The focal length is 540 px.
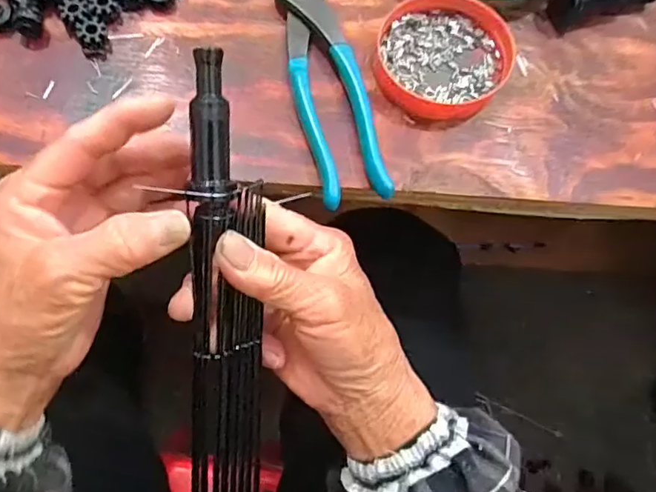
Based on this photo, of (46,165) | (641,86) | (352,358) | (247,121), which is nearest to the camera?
(46,165)

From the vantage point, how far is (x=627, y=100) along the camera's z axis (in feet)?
1.235

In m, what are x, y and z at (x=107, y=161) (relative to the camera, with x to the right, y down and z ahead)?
(-0.108, -0.042, 0.254)

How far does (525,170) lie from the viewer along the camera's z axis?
13.72 inches

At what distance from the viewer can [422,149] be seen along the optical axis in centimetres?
34.3

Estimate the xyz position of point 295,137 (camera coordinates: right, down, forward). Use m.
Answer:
(-0.022, -0.066, 0.337)

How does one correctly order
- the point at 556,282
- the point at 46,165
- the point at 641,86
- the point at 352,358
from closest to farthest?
the point at 46,165 < the point at 352,358 < the point at 641,86 < the point at 556,282

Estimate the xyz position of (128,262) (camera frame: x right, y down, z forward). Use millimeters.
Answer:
(-85, 7, 221)

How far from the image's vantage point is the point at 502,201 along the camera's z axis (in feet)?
1.137

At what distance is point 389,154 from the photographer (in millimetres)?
339

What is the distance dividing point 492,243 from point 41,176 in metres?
1.062

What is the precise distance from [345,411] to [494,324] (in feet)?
3.116

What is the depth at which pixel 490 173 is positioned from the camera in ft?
1.121

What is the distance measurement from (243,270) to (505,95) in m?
0.215

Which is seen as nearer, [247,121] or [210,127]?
[210,127]

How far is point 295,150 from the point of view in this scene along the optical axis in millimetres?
334

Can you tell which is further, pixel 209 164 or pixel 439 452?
pixel 439 452

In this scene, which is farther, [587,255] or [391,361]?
[587,255]

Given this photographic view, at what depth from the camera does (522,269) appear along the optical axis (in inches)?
46.74

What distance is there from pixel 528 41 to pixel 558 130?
67 millimetres

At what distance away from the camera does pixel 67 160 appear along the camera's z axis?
22.5 cm

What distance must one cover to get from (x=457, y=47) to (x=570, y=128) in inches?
3.34

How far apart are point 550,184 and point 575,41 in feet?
0.352
